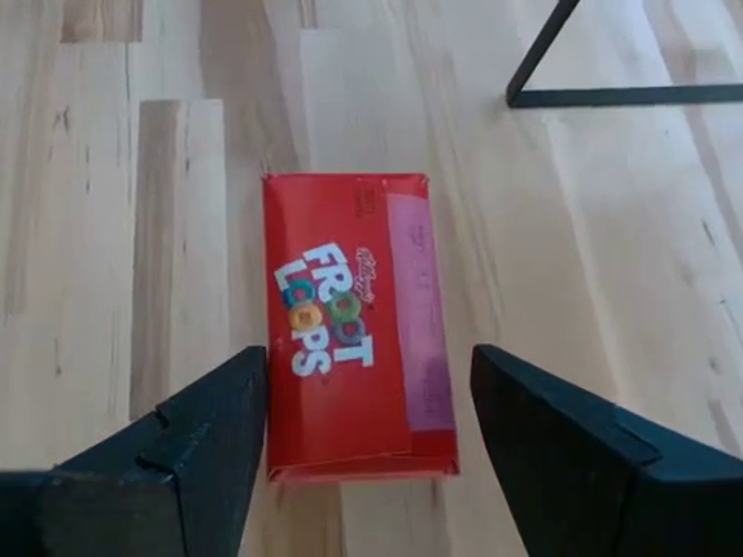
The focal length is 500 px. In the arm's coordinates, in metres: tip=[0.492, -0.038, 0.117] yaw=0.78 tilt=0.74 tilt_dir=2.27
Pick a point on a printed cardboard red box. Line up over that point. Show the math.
Printed cardboard red box: at (361, 424)
Where the gripper would land: (377, 364)
Error right in the picture ≈ -0.004 m
Error up in the picture ≈ -0.013 m
Picture right, in the arm's axes = (cos(yaw), sin(yaw)) = (cos(0.78), sin(0.78)) = (0.711, 0.703)
Picture up, in the arm's axes = (-sin(yaw), cos(yaw)) = (-0.703, 0.711)
Move = error right × picture right + error up × picture up = -0.004 × (0.711, 0.703) + (-0.013) × (-0.703, 0.711) = (0.006, -0.012) m
Target = tip + move = (0.492, -0.038) + (0.006, -0.012) = (0.498, -0.050) m
Distance to move = √(0.006² + (-0.012)²) = 0.013 m
Already lined up (within 0.02 m)? 0.013 < 0.02, so yes
